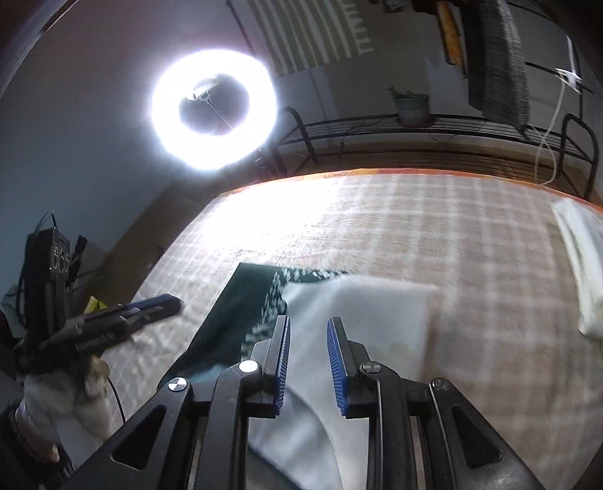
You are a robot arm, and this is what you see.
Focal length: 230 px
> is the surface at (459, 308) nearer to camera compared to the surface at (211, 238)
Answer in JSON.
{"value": true}
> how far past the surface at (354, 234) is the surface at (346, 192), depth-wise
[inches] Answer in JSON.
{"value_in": 3.0}
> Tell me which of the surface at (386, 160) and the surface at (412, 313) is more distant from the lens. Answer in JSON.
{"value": "surface at (386, 160)"}
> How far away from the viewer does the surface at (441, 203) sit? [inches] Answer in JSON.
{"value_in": 11.0}
